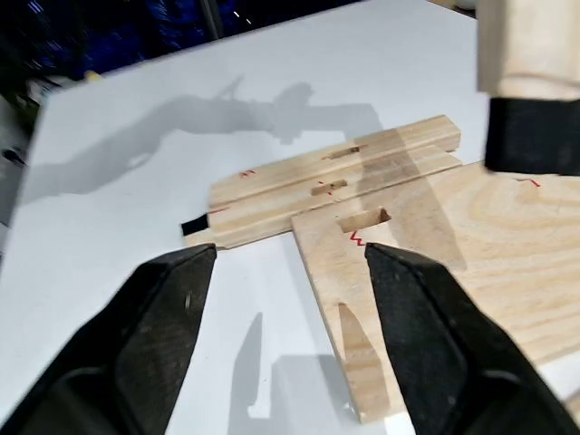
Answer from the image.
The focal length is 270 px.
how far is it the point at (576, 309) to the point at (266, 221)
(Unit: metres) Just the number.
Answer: 0.196
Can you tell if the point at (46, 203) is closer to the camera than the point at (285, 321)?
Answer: no
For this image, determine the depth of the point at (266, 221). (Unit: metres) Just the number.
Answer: 0.222
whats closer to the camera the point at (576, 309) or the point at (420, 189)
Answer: point at (576, 309)
